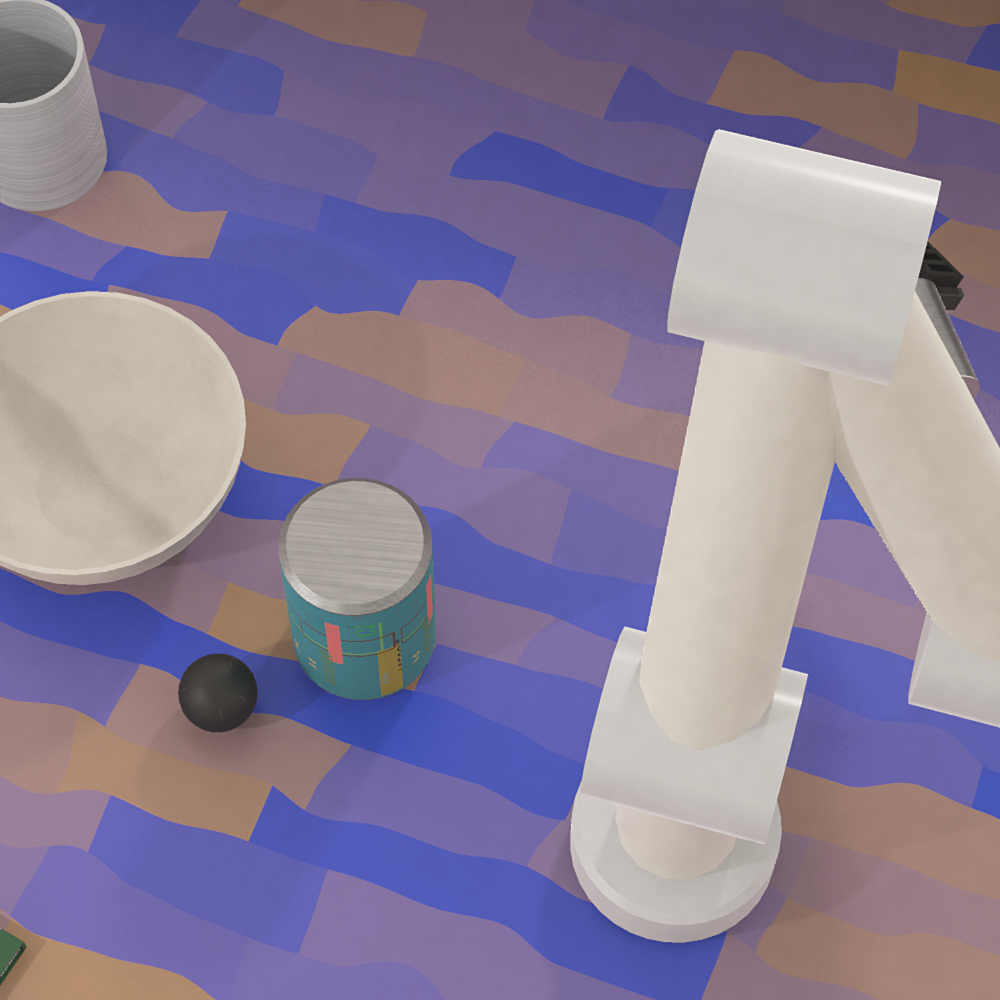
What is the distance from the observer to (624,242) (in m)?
1.396

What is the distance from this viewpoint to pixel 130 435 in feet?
4.367

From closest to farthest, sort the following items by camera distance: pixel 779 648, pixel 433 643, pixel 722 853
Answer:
1. pixel 779 648
2. pixel 722 853
3. pixel 433 643

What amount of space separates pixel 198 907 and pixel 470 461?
0.283 m

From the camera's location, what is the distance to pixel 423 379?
4.440 ft

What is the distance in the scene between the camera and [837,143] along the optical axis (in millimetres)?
1429

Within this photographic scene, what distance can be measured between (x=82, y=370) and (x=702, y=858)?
0.433m

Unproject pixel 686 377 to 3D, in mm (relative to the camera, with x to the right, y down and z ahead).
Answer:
(102, -67, 1355)

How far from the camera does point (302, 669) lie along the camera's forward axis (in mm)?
1272

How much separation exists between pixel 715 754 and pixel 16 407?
1.524 feet

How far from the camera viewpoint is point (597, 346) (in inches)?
53.69

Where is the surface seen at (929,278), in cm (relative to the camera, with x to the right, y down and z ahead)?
(20.9, -10.8, 120.2)

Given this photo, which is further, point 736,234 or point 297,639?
point 297,639

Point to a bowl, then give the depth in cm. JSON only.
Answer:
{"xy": [110, 436], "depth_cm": 133.1}

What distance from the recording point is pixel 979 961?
1202mm

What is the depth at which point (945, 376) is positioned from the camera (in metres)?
0.946

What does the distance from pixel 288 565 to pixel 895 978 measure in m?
0.355

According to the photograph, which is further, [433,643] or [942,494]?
[433,643]
